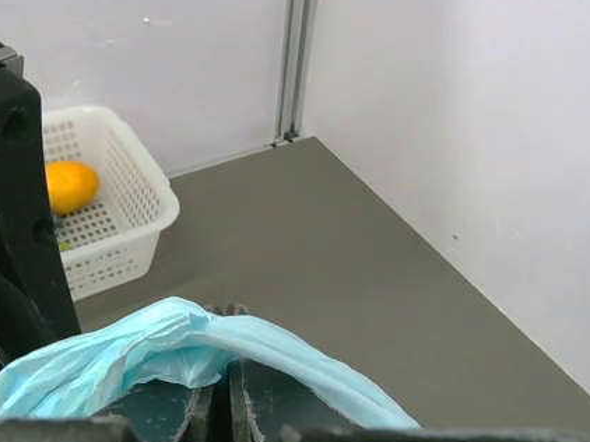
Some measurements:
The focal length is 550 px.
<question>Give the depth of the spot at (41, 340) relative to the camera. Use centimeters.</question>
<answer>About 15.2 centimeters from the camera.</answer>
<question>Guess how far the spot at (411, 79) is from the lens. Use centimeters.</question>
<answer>Roughly 65.4 centimeters from the viewpoint.</answer>
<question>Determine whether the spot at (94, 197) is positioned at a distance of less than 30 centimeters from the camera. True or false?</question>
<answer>false</answer>
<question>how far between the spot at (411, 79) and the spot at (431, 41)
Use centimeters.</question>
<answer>It's about 5.2 centimeters.</answer>
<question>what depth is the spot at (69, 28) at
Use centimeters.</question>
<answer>About 62.8 centimeters from the camera.</answer>
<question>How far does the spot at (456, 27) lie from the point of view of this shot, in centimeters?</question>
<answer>57.9 centimeters.</answer>
